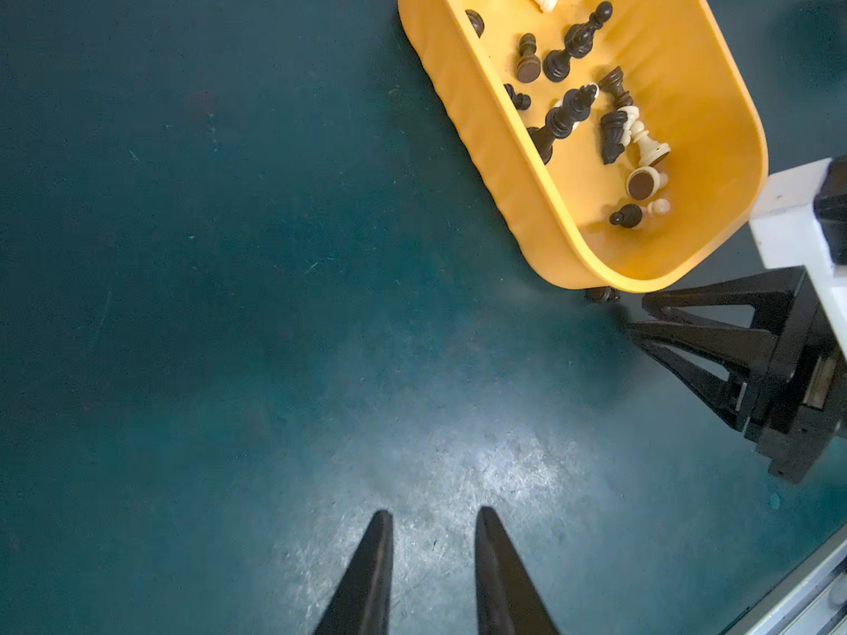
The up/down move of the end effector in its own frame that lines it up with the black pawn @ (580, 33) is one hundred thirty-eight millimetres up.
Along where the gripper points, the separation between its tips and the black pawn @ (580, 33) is two hundred forty-two millimetres.
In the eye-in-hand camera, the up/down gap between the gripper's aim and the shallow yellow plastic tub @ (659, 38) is one hundred thirty-five millimetres up.
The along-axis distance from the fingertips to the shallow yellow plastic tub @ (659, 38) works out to two hundred thirty-eight millimetres.
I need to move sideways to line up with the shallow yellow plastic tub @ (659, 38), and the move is one hundred forty-nine millimetres to the right.
